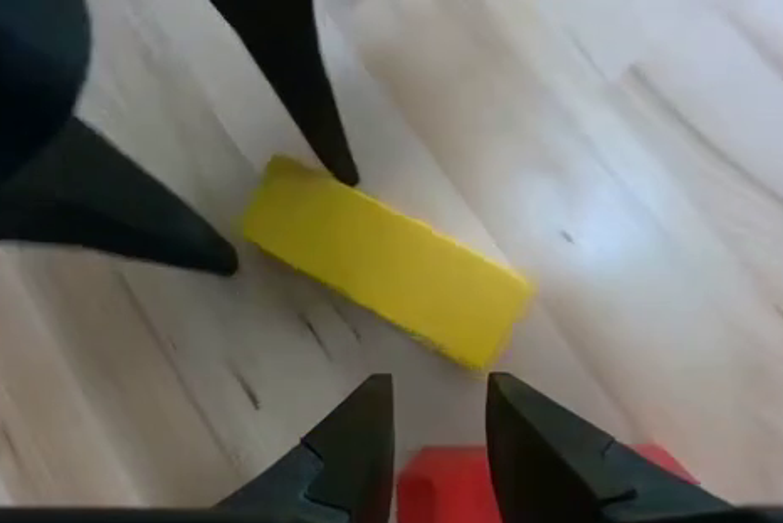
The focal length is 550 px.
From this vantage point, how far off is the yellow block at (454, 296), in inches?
5.1 inches or so.
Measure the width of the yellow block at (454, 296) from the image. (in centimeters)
About 2.4 centimeters across.
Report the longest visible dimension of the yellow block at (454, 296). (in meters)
Probably 0.073 meters.
